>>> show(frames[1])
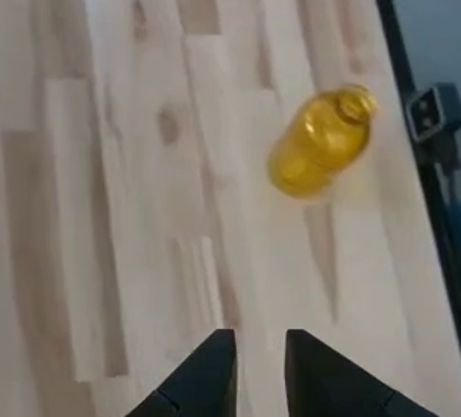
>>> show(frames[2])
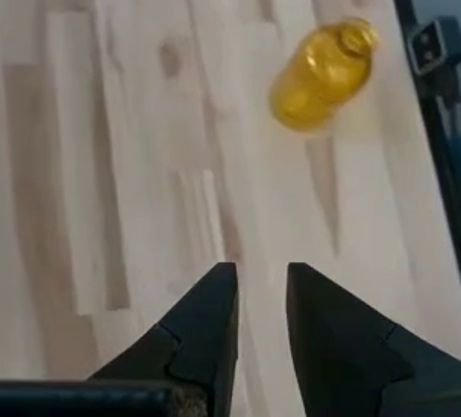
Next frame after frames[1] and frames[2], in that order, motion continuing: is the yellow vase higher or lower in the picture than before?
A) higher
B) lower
A)
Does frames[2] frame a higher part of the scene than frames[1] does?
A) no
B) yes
A)
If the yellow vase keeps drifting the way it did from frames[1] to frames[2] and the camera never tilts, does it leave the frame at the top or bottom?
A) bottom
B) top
B)
